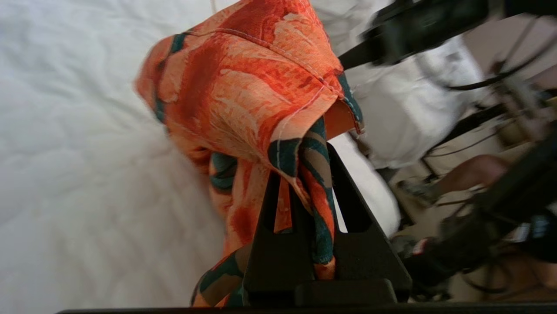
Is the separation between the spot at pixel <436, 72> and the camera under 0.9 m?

no

